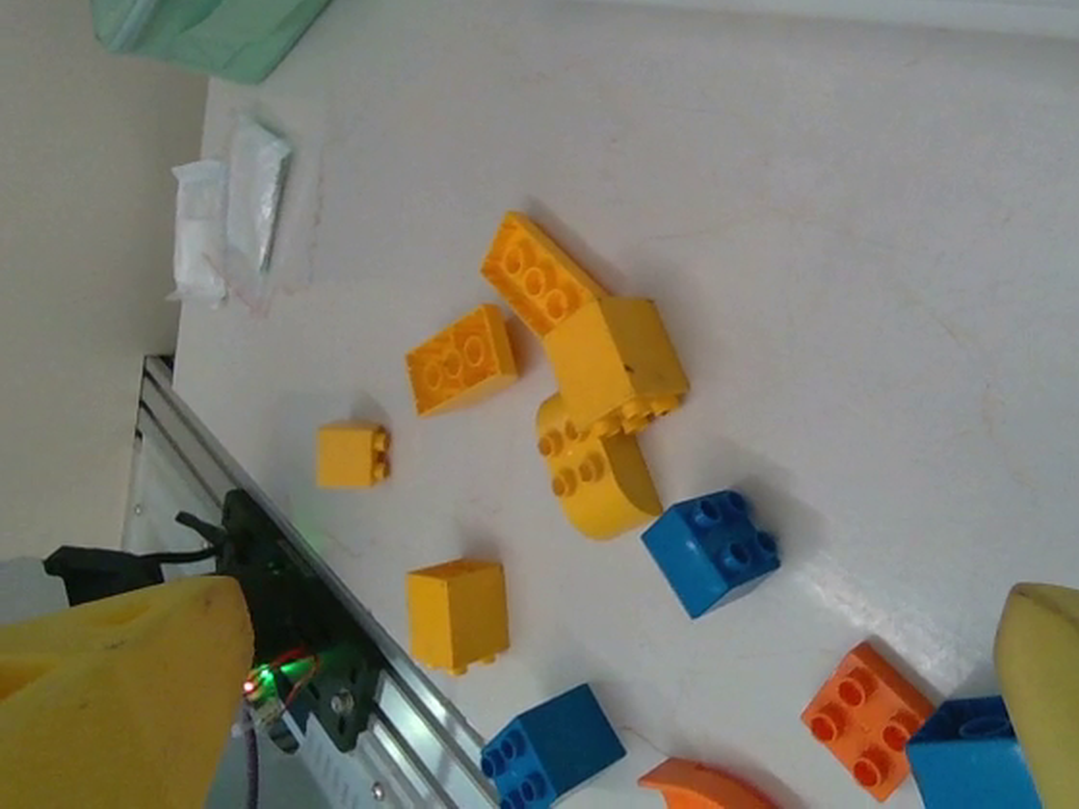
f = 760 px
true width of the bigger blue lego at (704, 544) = 3 cm.
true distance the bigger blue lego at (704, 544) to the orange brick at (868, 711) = 7 cm.
